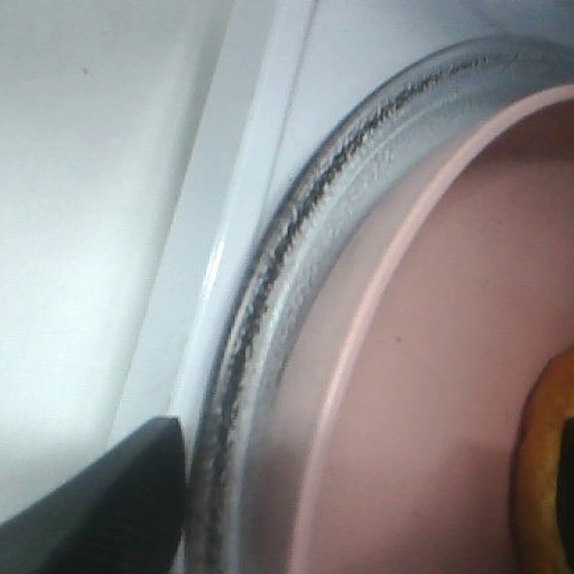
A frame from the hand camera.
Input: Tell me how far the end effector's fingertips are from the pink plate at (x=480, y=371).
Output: 7 cm
